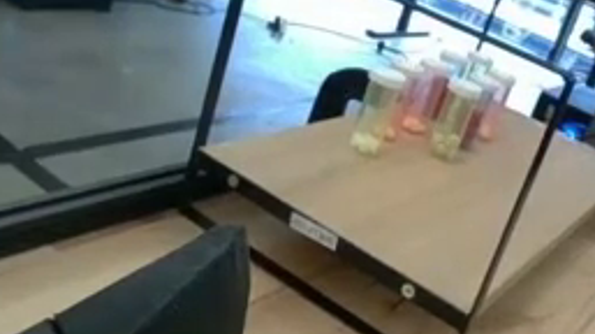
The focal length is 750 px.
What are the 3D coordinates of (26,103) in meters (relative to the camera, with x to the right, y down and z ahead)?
(-0.786, -0.192, 2.322)

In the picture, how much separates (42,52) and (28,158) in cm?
77.0

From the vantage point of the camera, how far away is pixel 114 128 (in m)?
2.351

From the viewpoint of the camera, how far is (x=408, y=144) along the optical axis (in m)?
0.593

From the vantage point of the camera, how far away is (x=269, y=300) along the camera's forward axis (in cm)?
44.5

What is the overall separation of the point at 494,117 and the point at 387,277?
0.867 feet

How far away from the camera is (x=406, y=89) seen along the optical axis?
1.965 ft

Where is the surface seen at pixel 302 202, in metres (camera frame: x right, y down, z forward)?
(0.005, 0.021, 0.463)

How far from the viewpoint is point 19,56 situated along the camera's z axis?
2621mm

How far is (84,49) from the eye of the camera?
9.288 ft

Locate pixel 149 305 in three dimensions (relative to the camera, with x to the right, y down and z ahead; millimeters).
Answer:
(-15, 14, 82)

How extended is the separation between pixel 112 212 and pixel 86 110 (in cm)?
201.8

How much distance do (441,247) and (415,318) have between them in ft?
0.150

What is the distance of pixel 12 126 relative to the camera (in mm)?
2173

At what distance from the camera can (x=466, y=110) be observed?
0.594 m

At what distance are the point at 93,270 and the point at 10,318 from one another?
65 millimetres

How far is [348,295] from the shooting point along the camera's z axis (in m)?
0.461
